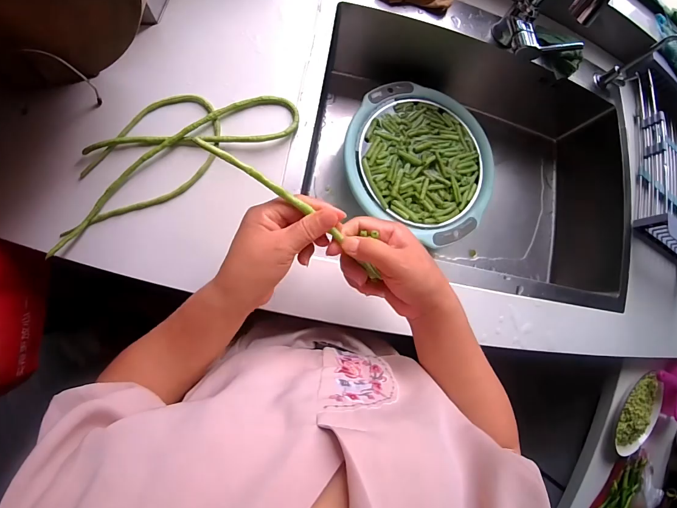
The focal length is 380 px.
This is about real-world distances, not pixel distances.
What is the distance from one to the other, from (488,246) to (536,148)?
0.289m

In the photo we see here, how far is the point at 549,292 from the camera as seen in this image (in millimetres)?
477

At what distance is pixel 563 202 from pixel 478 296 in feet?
1.425

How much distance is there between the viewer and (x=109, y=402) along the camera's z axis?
9.49 inches

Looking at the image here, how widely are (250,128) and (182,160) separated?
0.299ft

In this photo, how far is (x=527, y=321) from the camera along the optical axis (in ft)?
1.533

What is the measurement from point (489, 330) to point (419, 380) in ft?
0.540

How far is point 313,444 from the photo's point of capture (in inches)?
8.61

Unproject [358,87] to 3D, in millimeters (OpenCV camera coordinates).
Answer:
(60, -407, 857)

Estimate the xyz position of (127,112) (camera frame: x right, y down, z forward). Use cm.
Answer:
(-27.1, -18.5, 40.6)

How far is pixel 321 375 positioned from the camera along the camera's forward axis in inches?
12.26

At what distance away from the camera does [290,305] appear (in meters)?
0.441

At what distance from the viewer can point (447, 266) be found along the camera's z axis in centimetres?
46.0

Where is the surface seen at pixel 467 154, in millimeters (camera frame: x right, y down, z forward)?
(226, -166, 604)

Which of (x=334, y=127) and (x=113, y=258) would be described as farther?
(x=334, y=127)

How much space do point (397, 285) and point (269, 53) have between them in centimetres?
34.4

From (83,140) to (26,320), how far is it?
1.044 ft

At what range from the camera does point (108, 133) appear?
399mm

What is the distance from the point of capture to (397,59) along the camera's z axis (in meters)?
0.744
